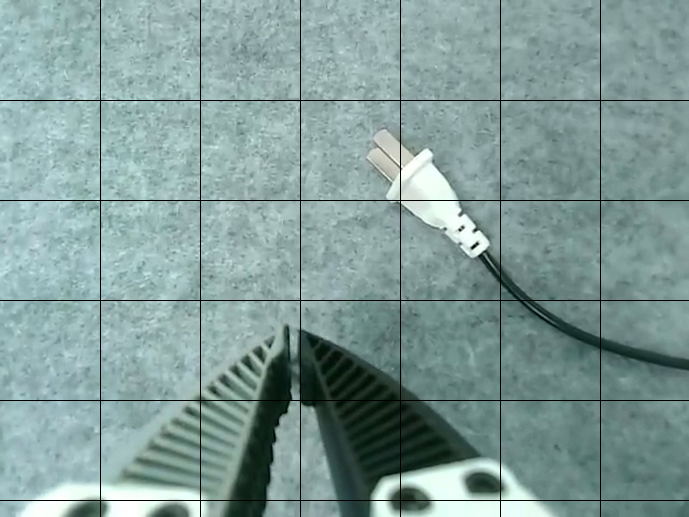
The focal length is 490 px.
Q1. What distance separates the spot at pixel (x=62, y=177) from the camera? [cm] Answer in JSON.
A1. {"value_cm": 17.7}

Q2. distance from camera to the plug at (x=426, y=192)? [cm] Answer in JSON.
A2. {"value_cm": 15.0}

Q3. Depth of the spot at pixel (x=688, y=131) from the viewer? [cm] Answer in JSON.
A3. {"value_cm": 16.6}

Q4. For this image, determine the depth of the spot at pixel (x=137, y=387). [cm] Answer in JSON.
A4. {"value_cm": 15.7}

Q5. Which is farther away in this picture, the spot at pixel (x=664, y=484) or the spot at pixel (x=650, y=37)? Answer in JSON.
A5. {"value": "spot at pixel (x=650, y=37)"}

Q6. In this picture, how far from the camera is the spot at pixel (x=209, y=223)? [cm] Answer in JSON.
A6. {"value_cm": 16.9}

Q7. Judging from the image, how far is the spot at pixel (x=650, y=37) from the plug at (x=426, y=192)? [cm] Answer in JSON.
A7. {"value_cm": 10.7}

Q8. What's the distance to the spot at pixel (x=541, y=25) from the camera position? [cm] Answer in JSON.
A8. {"value_cm": 18.0}

